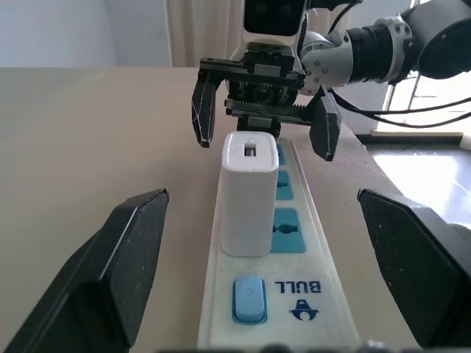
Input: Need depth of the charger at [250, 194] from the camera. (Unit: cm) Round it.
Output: Estimated at 12 centimeters.
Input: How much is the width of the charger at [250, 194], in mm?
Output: Somewhere near 23 millimeters.
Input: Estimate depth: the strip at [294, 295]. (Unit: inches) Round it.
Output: 5 inches from the camera.
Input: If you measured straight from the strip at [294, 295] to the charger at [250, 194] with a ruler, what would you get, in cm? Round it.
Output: About 4 centimeters apart.
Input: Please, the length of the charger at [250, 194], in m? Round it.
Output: 0.06 meters, roughly.
